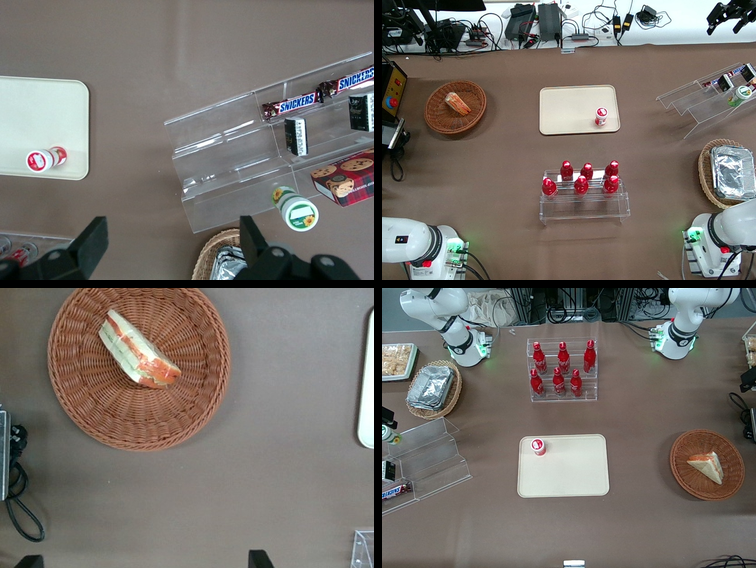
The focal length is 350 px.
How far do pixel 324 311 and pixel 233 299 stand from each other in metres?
0.162

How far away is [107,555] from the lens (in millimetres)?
695

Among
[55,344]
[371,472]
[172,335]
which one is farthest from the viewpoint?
[371,472]

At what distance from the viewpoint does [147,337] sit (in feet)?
1.972

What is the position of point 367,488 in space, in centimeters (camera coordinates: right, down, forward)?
(35.4, 11.8, 66.9)

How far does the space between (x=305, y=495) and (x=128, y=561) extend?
0.374 metres

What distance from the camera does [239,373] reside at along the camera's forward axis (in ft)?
2.056

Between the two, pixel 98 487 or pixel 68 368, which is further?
pixel 98 487

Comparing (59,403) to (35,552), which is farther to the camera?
(35,552)

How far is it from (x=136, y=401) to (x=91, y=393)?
0.078m

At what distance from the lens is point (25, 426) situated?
2.111 ft

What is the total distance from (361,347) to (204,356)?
0.938ft

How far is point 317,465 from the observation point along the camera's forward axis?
66.0cm

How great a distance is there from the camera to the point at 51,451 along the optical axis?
653 millimetres

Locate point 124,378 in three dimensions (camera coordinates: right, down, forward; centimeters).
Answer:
(-10.8, -8.7, 61.8)

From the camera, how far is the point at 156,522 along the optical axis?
68.2 centimetres

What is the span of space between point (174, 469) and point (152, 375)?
0.217 metres

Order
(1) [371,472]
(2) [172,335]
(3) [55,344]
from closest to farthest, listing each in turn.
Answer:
(3) [55,344]
(2) [172,335]
(1) [371,472]

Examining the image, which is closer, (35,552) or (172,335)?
(172,335)

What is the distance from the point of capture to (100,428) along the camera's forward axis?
604 mm

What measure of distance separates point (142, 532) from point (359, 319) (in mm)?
563

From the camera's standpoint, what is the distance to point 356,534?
0.687m

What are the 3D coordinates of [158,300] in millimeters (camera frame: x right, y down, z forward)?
(-46, -212, 587)
